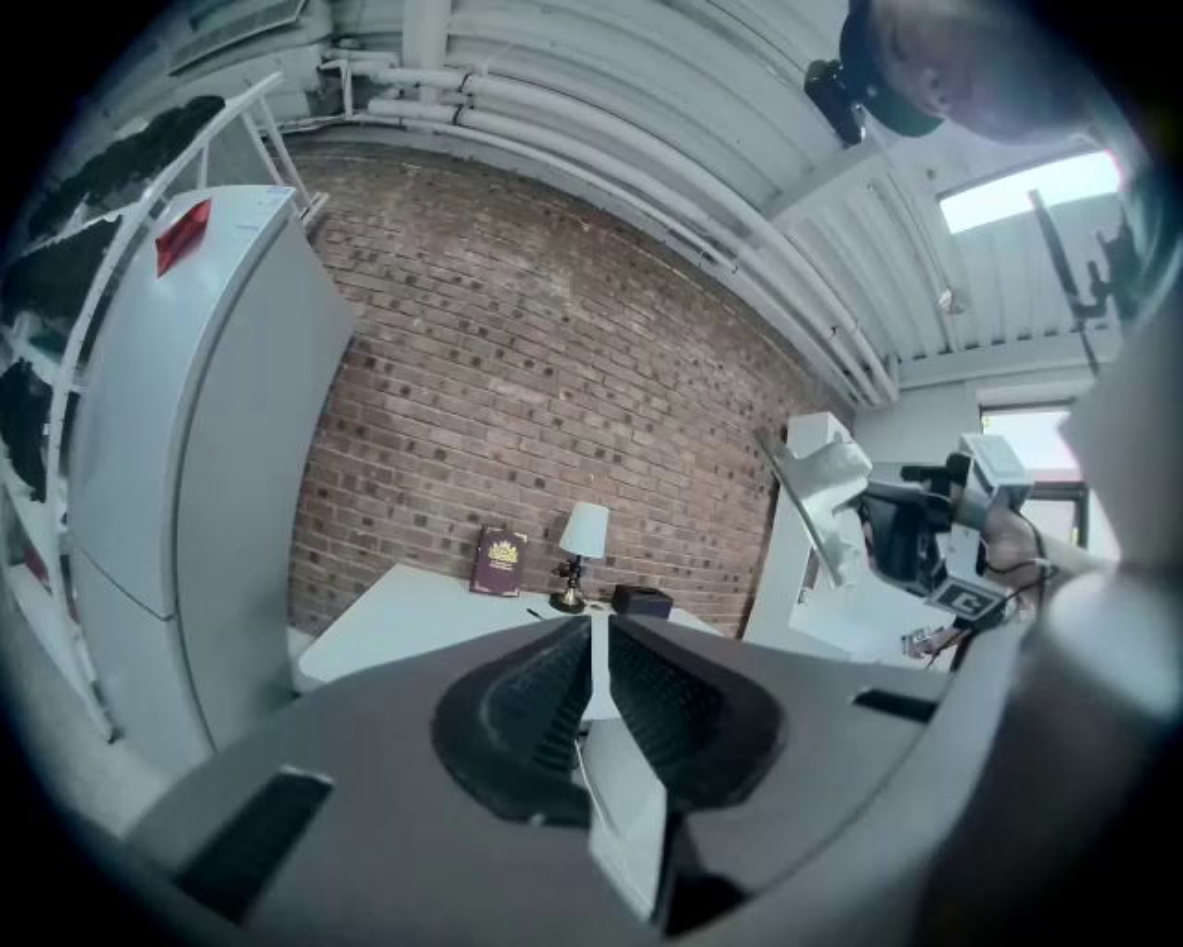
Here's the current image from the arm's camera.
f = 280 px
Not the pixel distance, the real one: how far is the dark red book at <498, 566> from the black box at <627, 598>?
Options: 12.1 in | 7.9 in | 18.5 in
18.5 in
